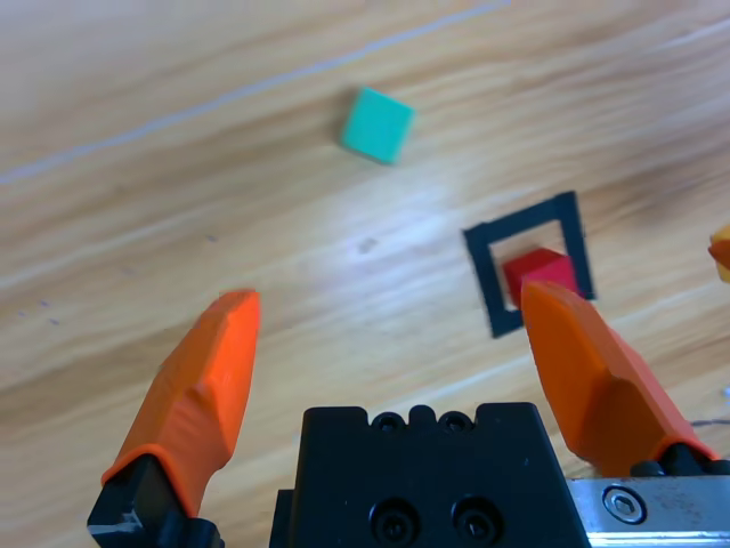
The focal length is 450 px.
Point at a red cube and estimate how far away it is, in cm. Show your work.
Pixel: (543, 265)
Opposite edges: (507, 283), (572, 266)
Size in pixels = sqrt((572 - 507)**2 + (283 - 266)**2) = 67 px
Real size ~ 5.1 cm
Distance = focal length * real size / size in pixels = 450 * 5.1 / 67 = 34.3 cm
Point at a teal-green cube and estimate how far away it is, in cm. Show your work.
Pixel: (379, 125)
Opposite edges: (366, 154), (390, 99)
Size in pixels = sqrt((390 - 366)**2 + (154 - 99)**2) = 60 px
Real size ~ 4.0 cm
Distance = focal length * real size / size in pixels = 450 * 4.0 / 60 = 30.0 cm
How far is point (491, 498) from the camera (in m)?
0.07
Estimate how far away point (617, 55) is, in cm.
35.2
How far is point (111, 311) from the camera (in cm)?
35.0
